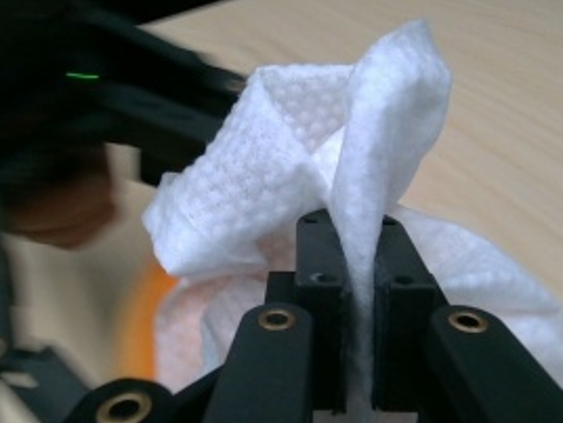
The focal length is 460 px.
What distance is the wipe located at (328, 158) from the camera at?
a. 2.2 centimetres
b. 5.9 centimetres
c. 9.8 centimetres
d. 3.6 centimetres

c. 9.8 centimetres

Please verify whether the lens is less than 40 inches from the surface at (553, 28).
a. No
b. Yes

b. Yes

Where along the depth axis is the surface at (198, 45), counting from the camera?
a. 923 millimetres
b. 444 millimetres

b. 444 millimetres

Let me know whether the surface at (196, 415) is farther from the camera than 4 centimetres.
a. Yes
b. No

a. Yes

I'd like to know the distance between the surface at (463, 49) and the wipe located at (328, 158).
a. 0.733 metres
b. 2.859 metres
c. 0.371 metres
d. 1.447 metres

c. 0.371 metres

